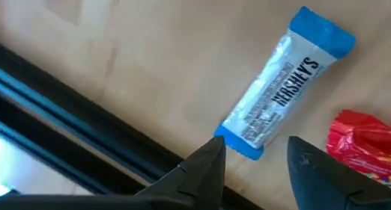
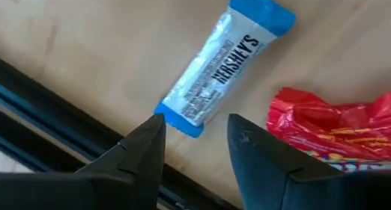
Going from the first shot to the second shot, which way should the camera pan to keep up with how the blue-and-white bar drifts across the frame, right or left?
left
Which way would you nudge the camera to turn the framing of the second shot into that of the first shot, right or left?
left
